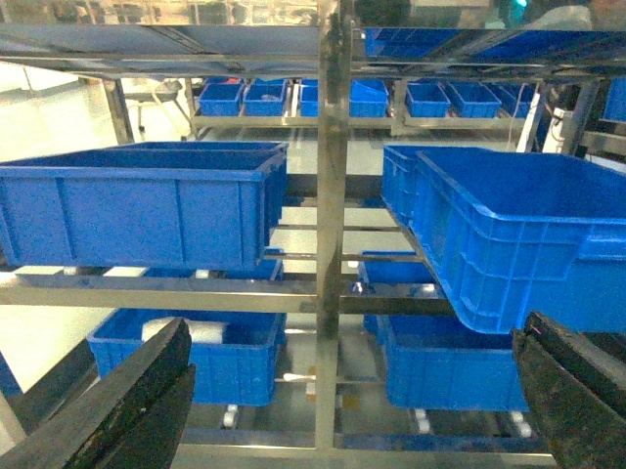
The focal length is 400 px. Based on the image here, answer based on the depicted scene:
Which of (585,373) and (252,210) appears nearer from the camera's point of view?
(585,373)

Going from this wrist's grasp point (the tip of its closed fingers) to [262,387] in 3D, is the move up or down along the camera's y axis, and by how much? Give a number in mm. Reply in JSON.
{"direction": "down", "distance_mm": 302}

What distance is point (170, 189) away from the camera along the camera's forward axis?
0.61 meters

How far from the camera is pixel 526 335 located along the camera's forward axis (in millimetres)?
99

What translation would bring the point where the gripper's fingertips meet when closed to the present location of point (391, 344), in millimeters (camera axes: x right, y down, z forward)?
(147, 203, 785)

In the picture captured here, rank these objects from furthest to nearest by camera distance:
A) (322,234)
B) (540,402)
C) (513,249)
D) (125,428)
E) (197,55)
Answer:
(197,55)
(322,234)
(513,249)
(540,402)
(125,428)

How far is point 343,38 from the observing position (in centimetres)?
44.5

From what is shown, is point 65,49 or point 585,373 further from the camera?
point 65,49

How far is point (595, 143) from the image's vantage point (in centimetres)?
109.1

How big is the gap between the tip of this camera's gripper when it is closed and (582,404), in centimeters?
4.9

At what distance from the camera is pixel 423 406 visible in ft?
2.98

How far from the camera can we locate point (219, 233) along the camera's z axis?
0.64 metres

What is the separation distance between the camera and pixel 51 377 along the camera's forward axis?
0.94 metres

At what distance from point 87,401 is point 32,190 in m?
0.69

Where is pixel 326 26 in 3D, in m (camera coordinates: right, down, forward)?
(0.005, -0.243, 0.439)

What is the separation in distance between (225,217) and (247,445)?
511 millimetres

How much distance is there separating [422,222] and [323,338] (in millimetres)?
305

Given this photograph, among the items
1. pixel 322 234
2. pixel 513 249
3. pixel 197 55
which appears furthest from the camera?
pixel 197 55

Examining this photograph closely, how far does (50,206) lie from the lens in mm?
628

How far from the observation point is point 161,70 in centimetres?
90.7

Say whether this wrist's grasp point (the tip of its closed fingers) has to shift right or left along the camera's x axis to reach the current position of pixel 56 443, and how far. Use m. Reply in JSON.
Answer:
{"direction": "left", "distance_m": 0.051}

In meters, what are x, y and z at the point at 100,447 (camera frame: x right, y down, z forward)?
(-0.037, 0.034, 0.065)

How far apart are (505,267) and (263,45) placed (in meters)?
0.47

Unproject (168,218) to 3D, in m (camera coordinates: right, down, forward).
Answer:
(-0.245, -0.041, 0.631)

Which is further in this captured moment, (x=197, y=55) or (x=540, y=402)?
(x=197, y=55)

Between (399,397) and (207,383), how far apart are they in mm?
437

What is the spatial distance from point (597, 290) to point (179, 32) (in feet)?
2.04
